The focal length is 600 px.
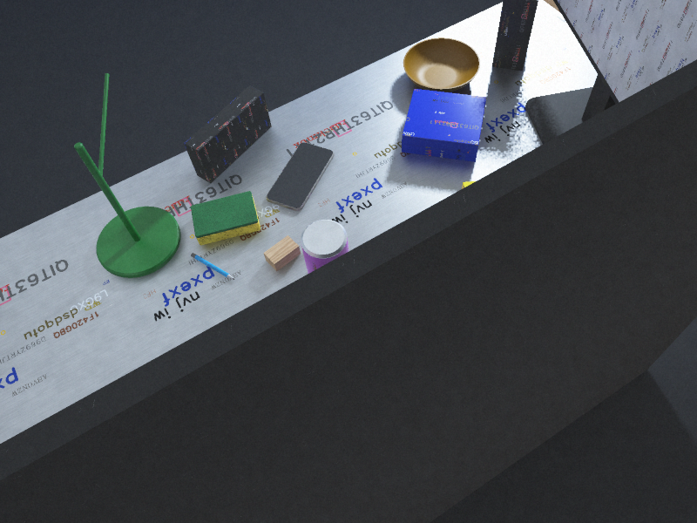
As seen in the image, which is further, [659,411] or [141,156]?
[141,156]

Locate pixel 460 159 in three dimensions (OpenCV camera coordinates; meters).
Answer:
(0.215, -0.195, 1.157)

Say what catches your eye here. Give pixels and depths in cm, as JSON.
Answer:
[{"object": "bowl", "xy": [442, 64], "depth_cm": 129.9}, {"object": "sponge", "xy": [225, 218], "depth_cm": 108.1}, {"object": "block", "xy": [282, 253], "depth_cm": 104.0}, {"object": "pen", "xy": [211, 266], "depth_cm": 105.6}]

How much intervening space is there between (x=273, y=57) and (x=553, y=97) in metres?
1.683

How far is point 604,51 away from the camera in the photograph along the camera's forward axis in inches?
40.63

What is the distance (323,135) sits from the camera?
3.987ft

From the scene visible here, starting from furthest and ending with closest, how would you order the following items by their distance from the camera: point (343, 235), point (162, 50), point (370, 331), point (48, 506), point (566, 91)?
1. point (162, 50)
2. point (566, 91)
3. point (343, 235)
4. point (370, 331)
5. point (48, 506)

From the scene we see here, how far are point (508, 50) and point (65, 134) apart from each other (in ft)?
6.257

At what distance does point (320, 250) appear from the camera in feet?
3.066

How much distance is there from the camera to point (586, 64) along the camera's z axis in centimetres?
127.6

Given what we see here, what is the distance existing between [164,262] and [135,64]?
1917mm

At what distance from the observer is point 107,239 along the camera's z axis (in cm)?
109.3

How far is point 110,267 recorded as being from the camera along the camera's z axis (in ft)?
3.476

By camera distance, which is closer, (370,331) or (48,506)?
(48,506)

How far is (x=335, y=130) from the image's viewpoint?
1.221 m

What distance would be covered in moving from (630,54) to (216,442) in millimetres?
878

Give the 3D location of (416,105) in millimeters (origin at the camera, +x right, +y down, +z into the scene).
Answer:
(132, -306, 1179)

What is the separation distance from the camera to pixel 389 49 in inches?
102.42
